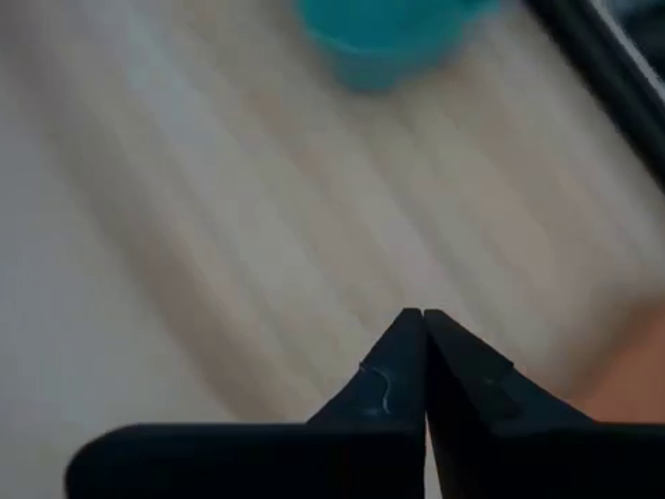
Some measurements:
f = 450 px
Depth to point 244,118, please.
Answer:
25.8 cm
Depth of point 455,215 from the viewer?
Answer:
24.6 cm
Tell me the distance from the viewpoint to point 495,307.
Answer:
23.8 cm
